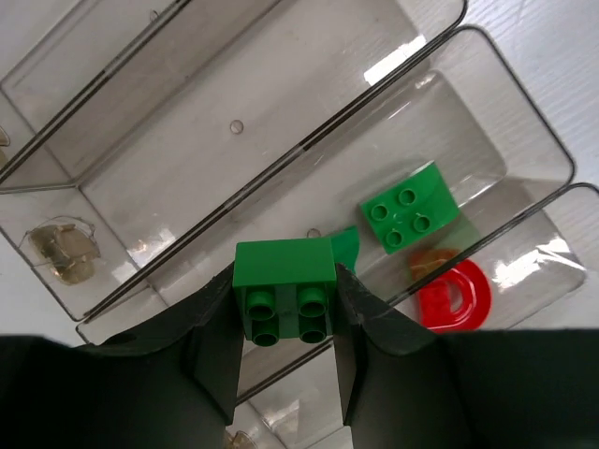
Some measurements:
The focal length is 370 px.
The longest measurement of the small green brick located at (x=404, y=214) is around 4.5 cm.
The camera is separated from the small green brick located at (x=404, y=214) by 19.3 cm.
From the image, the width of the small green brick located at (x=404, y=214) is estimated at 3.0 cm.
